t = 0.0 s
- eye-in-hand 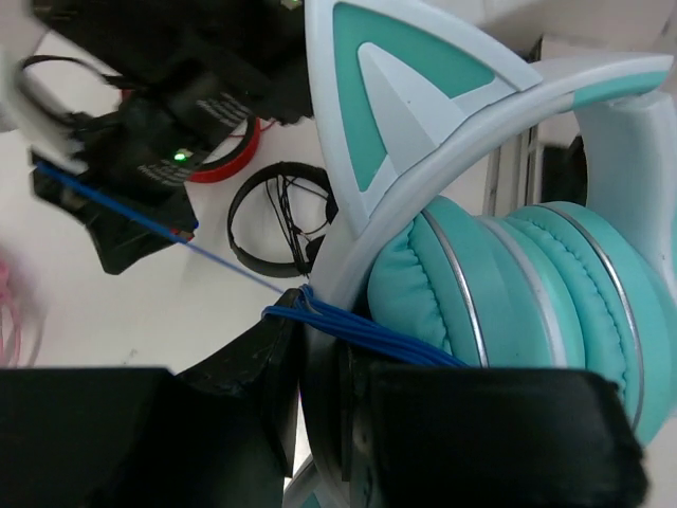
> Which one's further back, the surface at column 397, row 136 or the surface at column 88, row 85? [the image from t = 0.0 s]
the surface at column 88, row 85
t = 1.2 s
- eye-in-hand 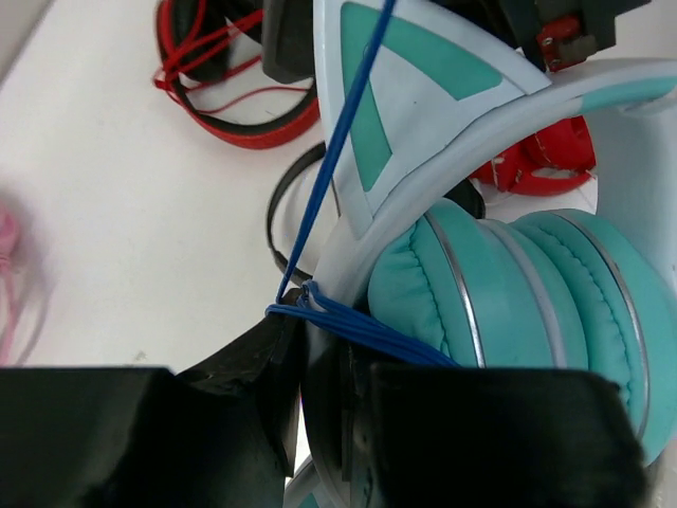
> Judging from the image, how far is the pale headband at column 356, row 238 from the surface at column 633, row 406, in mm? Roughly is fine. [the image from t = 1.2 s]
76 millimetres
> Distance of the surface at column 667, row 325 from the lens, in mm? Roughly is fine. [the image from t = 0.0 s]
98 millimetres
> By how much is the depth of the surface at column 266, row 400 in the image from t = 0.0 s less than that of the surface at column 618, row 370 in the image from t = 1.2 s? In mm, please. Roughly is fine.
23 millimetres
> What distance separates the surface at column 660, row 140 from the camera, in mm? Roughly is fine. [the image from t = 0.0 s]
98 millimetres
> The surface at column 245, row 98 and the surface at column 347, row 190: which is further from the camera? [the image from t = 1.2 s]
the surface at column 245, row 98
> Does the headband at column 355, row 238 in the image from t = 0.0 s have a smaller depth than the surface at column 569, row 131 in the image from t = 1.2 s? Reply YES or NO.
YES
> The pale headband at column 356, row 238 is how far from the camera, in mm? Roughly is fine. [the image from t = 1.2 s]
94 millimetres
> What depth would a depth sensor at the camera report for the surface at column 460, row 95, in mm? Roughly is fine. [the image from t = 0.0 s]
85 millimetres
